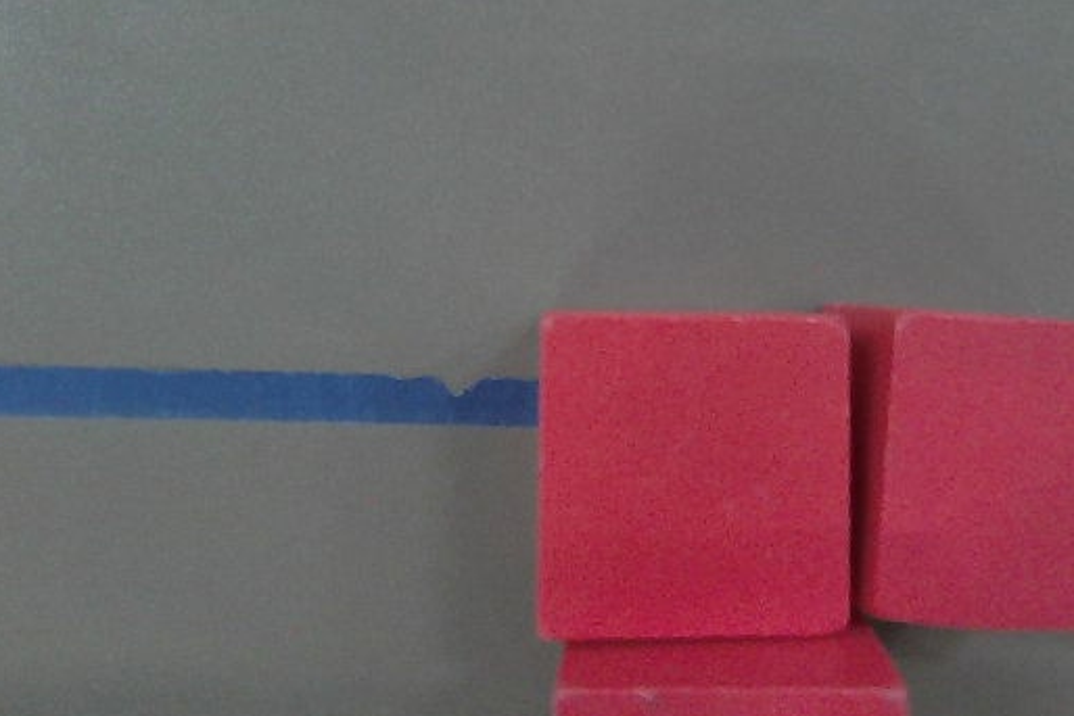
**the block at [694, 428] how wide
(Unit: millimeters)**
Approximately 50 mm.

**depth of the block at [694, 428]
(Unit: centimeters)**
About 15.8 cm.

